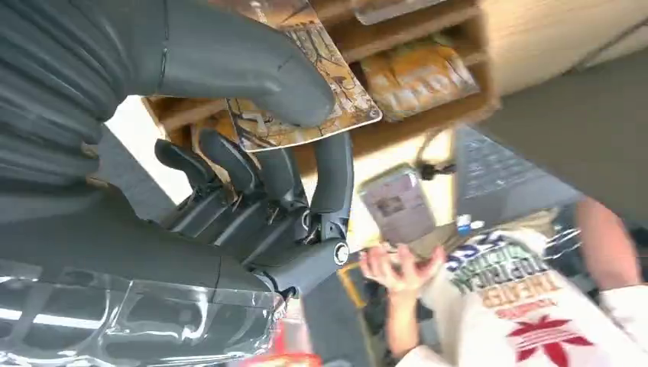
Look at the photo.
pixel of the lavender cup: No lavender cup in view.
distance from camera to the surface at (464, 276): 81.2 cm.
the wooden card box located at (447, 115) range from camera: 24.9 cm.
